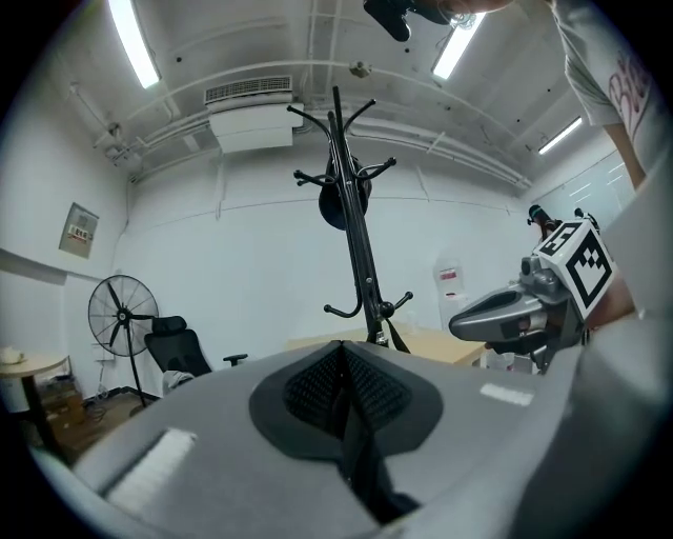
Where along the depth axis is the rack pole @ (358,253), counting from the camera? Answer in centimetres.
34.2 centimetres
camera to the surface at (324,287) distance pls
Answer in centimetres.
143.2 centimetres
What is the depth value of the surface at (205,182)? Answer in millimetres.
1420 millimetres
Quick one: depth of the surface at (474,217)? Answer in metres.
1.964 metres
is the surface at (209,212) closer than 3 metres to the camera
Yes
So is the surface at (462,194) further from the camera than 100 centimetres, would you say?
Yes
